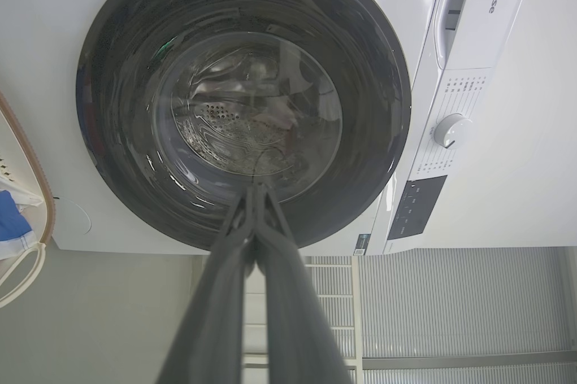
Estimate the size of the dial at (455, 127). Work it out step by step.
True size ≈ 5.6 cm
Edge pixels: (443, 146), (463, 116)
Size in the image = √((463 - 443)² + (146 - 116)²) = 36 px
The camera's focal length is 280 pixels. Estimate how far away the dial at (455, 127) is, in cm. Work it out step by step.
Depth = focal length · true size / size in the image = 280 · 5.6 / 36 = 43.6 cm
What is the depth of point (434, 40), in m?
0.371
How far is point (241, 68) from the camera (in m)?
0.442
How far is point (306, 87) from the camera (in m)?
0.438
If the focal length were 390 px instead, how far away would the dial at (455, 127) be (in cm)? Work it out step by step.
Depth = focal length · true size / size in the image = 390 · 5.6 / 36 = 60.7 cm
